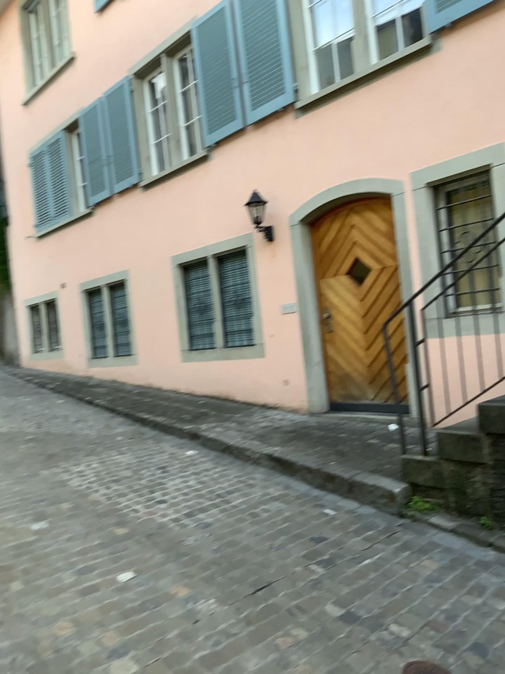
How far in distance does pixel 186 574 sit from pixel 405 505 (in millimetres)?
1504

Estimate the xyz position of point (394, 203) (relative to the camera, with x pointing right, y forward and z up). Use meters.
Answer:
(1.24, 4.94, 1.16)

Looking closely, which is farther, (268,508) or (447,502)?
(268,508)

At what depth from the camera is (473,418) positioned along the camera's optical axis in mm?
3500

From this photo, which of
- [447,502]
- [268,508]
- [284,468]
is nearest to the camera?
[447,502]

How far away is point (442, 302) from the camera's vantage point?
14.7 ft

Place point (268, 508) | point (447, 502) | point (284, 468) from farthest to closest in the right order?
point (284, 468)
point (268, 508)
point (447, 502)

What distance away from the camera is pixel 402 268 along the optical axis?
491 cm

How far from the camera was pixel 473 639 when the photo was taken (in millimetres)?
2363

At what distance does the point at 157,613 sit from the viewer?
2.54m

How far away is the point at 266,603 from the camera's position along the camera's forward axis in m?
2.63

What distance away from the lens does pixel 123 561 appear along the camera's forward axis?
119 inches

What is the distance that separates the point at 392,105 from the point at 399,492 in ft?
10.7

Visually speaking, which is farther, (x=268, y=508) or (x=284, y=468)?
(x=284, y=468)

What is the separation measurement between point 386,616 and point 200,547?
112 cm

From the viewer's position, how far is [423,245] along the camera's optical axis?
475 cm

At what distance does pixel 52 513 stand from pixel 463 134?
4.09m

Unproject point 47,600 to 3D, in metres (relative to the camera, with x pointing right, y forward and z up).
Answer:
(-0.97, 2.66, -1.25)

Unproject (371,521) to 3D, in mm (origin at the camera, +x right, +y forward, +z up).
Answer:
(731, 3510, -1160)

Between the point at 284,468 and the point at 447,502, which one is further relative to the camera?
the point at 284,468

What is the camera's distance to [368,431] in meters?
4.79

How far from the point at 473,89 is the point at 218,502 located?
362cm

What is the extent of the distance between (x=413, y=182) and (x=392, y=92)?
0.84 metres
